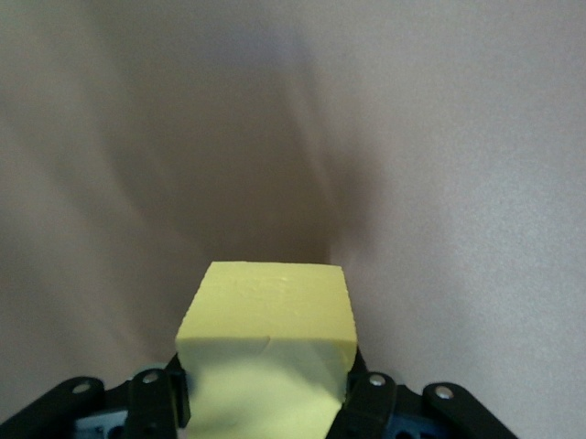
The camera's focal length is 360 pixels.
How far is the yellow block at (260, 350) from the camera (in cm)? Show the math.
Real span ≈ 5.9 cm
Edges: (177, 350), (355, 350)
Span in pixels = 355 - 177 = 178 px
Distance = focal length * real span / span in pixels = 360 * 5.9 / 178 = 11.9 cm
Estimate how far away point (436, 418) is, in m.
0.100
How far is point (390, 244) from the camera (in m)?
0.182
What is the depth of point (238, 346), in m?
0.116
